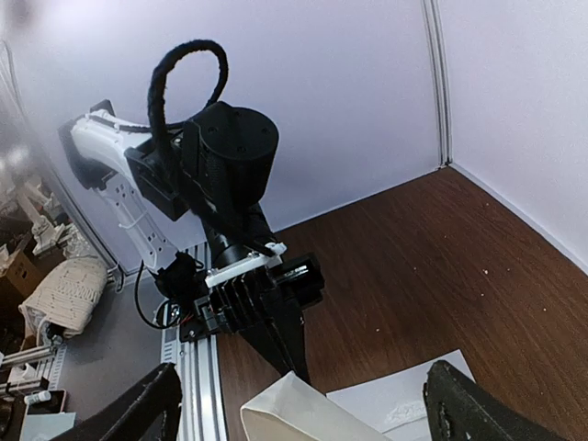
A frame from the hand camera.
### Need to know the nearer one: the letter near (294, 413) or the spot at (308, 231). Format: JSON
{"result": "letter near (294, 413)"}

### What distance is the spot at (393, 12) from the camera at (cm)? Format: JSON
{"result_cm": 60.9}

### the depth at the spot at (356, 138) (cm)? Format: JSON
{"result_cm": 76.8}

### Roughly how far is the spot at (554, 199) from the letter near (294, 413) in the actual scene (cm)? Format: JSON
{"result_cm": 64.9}

